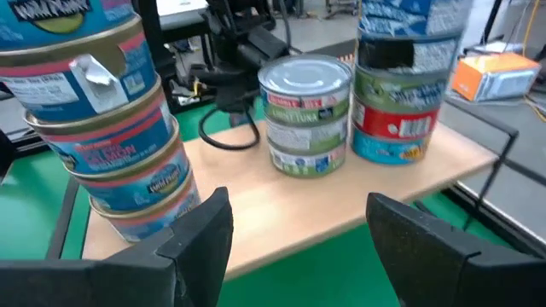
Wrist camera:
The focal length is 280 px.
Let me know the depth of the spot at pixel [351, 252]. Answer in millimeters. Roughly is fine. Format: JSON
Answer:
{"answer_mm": 379}
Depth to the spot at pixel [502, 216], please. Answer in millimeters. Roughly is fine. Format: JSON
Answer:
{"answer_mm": 385}
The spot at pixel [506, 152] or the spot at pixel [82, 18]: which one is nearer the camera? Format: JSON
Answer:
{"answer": "spot at pixel [82, 18]"}
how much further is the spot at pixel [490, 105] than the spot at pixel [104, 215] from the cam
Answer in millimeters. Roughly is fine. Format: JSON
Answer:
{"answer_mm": 1965}
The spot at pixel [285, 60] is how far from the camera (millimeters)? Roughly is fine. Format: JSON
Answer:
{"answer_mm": 274}
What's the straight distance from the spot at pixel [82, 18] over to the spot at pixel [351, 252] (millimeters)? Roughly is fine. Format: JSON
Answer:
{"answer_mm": 375}
